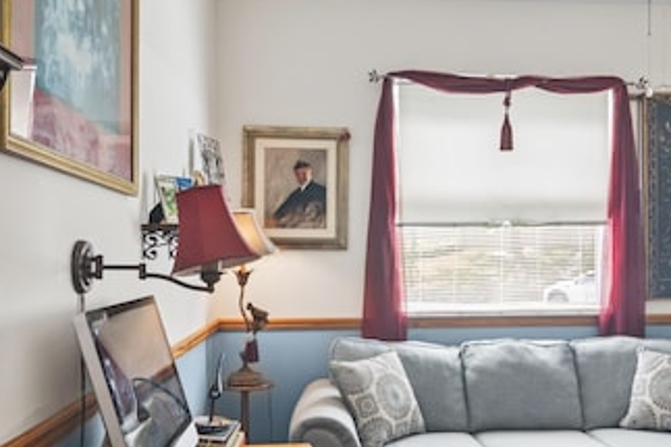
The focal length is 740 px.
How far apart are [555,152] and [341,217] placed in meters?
1.23

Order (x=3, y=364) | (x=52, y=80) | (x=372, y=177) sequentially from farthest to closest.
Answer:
(x=372, y=177) → (x=52, y=80) → (x=3, y=364)

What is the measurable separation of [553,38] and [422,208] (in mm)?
1207

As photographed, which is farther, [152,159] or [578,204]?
[578,204]

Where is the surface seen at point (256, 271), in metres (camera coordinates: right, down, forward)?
(-0.41, 0.26, 3.98)

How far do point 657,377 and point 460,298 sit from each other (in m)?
1.12

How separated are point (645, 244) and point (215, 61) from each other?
2523 mm

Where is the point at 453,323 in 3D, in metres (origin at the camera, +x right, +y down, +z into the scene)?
(0.65, 0.54, 3.96)

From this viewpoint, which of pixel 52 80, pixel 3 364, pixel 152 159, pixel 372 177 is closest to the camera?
pixel 3 364

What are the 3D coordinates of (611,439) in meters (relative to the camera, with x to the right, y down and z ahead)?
(1.24, 0.97, 3.17)

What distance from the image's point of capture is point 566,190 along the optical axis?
13.1 feet

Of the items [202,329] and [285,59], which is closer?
[202,329]

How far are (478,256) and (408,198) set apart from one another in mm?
506

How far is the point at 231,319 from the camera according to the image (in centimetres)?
396

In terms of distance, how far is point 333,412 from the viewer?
2989 mm

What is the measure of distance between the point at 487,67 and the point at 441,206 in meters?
0.82

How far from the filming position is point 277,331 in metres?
3.97

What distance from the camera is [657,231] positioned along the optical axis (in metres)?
3.99

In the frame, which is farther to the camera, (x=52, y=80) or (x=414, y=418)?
(x=414, y=418)

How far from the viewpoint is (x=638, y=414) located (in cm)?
332

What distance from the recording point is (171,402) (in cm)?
187

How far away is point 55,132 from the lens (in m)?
1.61

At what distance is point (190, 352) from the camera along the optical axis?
3.07 m
